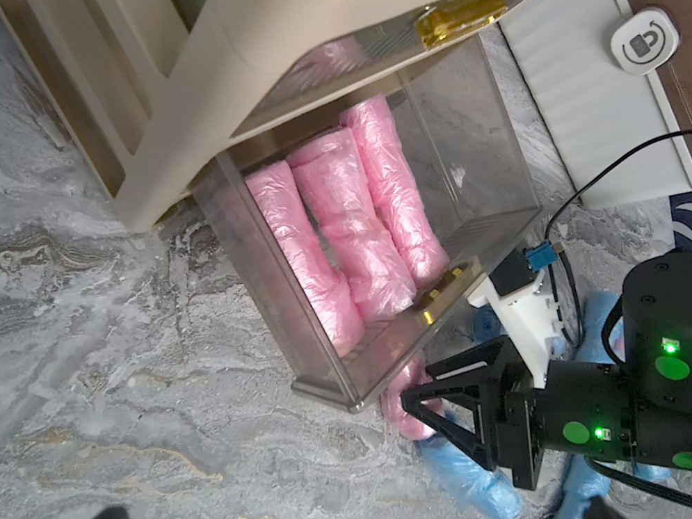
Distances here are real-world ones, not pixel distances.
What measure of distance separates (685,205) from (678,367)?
67.4 cm

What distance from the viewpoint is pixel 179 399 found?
30.3 centimetres

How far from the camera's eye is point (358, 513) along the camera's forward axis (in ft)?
1.177

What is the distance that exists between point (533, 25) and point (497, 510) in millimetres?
462

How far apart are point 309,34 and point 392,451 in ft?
1.115

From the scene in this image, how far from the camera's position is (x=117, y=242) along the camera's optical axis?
29.8 centimetres

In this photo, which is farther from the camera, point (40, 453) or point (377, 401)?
point (377, 401)

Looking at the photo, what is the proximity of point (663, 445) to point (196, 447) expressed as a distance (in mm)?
283

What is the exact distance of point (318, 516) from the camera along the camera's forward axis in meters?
0.341

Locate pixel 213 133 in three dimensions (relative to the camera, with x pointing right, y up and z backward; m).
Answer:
(-0.045, 0.040, -0.161)

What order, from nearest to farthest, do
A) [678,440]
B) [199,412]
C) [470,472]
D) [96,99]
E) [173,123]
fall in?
[173,123] < [96,99] < [678,440] < [199,412] < [470,472]

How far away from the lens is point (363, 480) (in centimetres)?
36.5

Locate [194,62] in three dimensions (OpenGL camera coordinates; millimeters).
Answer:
(-43, 53, -136)

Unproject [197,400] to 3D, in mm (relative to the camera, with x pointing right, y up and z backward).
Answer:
(-97, -87, -308)

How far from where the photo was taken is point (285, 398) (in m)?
0.341

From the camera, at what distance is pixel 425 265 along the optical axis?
285 mm

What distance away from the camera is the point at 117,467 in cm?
28.0

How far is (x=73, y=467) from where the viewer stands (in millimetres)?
269

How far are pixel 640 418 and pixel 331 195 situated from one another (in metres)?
0.218

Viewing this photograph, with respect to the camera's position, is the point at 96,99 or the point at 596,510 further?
the point at 96,99

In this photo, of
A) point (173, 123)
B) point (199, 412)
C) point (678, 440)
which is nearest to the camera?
point (173, 123)

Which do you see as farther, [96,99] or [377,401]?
[377,401]

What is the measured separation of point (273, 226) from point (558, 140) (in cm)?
44.7
